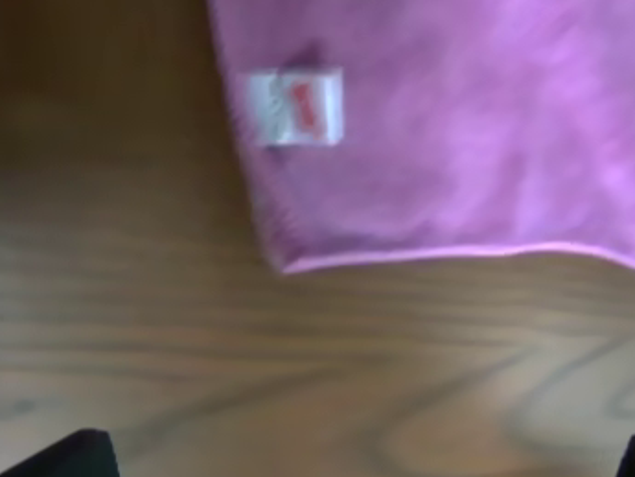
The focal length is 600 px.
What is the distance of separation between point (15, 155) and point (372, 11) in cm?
11.0

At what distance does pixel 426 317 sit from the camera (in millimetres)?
245

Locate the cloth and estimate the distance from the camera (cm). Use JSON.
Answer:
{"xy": [505, 87], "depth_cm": 22.1}

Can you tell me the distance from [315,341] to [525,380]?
13.5cm

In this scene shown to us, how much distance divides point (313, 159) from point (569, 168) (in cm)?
12.6

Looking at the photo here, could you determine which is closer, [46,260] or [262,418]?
[46,260]

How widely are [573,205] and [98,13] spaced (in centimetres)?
20.6

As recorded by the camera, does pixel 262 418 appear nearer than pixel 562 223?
Yes

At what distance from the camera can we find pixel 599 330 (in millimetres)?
317

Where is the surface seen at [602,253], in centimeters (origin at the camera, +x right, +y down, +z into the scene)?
(14.1, 0.7, 28.6)

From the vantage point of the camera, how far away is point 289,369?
21.7cm

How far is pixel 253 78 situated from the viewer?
0.569 ft

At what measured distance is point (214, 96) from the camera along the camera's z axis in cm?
17.3

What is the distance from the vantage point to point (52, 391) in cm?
17.6

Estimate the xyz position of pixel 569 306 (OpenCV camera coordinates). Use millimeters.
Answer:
(129, 35, 295)

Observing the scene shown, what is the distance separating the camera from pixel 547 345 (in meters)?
0.296

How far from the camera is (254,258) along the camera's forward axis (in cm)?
19.6

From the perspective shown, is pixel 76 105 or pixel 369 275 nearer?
pixel 76 105
